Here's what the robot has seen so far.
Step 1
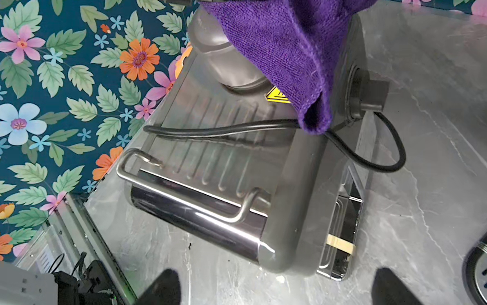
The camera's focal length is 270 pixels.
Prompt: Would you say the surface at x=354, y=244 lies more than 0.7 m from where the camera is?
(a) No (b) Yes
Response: a

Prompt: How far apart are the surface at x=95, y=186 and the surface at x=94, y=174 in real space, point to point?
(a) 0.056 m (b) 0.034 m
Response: b

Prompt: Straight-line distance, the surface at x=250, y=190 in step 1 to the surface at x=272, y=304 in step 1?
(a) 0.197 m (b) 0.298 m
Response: b

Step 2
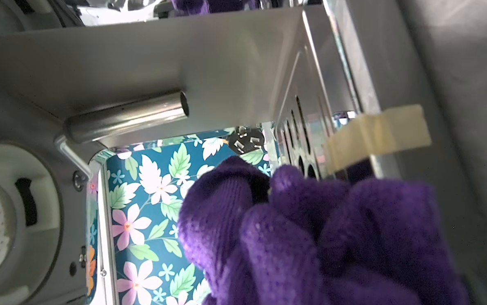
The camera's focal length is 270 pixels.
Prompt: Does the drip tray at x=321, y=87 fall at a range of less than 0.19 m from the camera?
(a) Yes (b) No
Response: a

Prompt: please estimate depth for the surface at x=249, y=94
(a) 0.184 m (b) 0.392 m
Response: a

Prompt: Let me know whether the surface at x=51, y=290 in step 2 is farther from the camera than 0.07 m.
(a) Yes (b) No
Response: a

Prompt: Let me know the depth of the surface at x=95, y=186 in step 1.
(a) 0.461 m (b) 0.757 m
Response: b

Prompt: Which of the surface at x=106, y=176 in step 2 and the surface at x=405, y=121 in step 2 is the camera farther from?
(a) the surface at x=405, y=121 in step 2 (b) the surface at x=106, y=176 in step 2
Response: b

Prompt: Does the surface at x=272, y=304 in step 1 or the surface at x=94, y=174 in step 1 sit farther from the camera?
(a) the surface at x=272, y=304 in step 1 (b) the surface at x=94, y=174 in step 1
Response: b

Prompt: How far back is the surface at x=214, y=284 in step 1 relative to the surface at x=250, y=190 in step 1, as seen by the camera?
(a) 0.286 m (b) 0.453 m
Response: a

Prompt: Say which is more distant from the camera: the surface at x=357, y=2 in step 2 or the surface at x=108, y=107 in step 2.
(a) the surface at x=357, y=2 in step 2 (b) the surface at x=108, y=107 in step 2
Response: b

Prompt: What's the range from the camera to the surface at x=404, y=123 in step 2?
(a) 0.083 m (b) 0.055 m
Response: a

